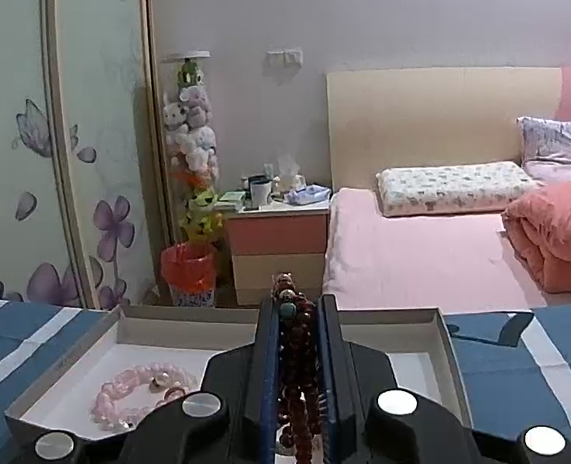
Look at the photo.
Is it the case that point <493, 14> lies farther from the camera than point <361, 358>? Yes or no? Yes
Which of the two, point <242, 287> or point <157, 331>, is further from the camera? Reply in plain English. Point <242, 287> sits farther back.
which is nearer, point <541, 268> or point <551, 11>
Reply in plain English. Closer: point <541, 268>
Is point <166, 16> less than 5 m away from where the picture was taken? Yes or no? Yes
Kindly provide the distance between point <157, 331> and point <166, 16>. Give it in m. Reply in plain English. My estimate is 2.2 m.
Using depth, how far is point <493, 14> from point <541, 268> (m)? Reply in plain English. Approximately 1.4 m.
Taking depth into account, what's the distance between point <361, 358> and point <551, 11> (m)? Reply in plain English. Straight line: 2.5 m.
